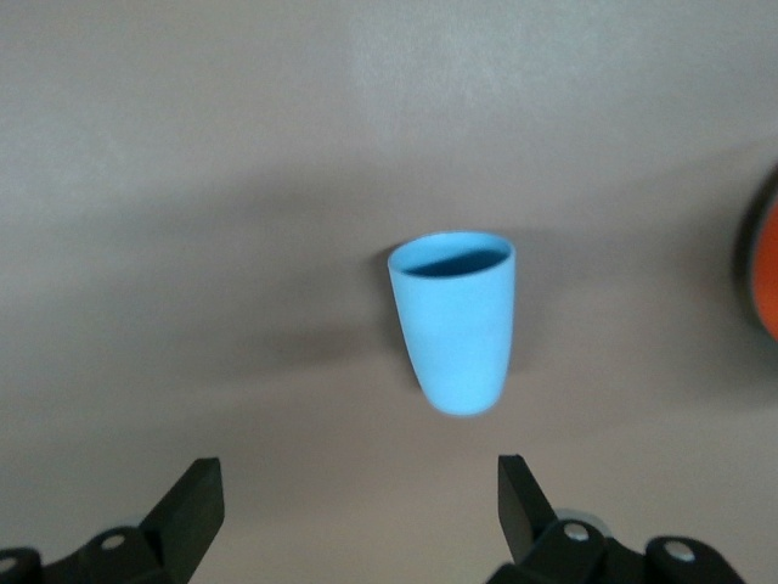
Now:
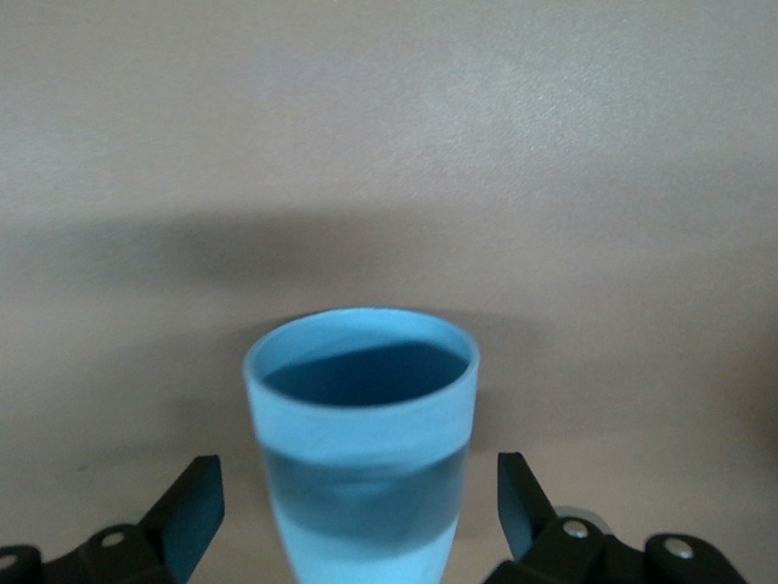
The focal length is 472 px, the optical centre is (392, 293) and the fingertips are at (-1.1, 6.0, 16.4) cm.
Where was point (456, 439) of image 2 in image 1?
[502, 310]
